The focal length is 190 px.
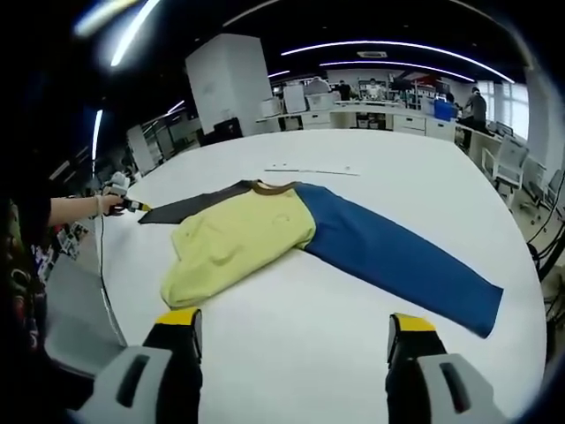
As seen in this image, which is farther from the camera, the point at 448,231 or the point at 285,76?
the point at 285,76

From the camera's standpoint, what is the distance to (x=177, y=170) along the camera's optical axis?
949 millimetres

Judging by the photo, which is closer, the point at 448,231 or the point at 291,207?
the point at 448,231

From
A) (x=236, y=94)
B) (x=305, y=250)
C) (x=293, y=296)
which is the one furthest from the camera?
(x=236, y=94)

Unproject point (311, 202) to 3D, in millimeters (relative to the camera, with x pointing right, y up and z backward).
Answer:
(37, 46, -355)

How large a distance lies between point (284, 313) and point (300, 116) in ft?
8.58

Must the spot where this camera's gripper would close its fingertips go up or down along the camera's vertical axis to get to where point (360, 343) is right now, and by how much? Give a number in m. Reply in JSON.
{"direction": "down", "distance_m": 0.062}

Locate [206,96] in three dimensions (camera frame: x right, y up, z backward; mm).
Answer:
(-1425, 2161, -2295)

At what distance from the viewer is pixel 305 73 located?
452.1 cm

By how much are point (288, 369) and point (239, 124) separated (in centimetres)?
293.9

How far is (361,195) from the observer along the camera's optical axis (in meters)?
0.36

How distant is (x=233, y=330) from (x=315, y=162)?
50.4cm

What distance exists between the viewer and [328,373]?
13.5 centimetres

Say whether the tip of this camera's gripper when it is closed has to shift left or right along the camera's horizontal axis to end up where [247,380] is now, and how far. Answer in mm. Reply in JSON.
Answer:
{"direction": "left", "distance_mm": 56}

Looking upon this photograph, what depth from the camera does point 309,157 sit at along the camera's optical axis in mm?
590

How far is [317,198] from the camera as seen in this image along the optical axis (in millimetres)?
362

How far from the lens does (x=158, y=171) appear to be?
1.20m

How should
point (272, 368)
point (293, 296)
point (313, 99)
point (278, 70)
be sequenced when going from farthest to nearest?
point (278, 70) > point (313, 99) > point (293, 296) > point (272, 368)

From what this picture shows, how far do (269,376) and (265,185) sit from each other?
407mm

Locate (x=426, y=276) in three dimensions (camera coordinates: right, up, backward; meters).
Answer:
(0.171, -0.062, -0.185)

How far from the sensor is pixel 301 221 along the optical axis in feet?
1.00

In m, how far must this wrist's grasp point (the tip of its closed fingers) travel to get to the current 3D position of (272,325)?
0.09

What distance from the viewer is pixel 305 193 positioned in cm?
38.1

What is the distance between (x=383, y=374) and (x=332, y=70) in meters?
6.85

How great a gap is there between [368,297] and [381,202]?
20.5 centimetres

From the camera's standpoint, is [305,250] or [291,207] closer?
[305,250]

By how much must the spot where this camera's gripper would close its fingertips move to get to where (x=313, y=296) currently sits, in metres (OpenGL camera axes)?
(0.015, -0.027, -0.082)
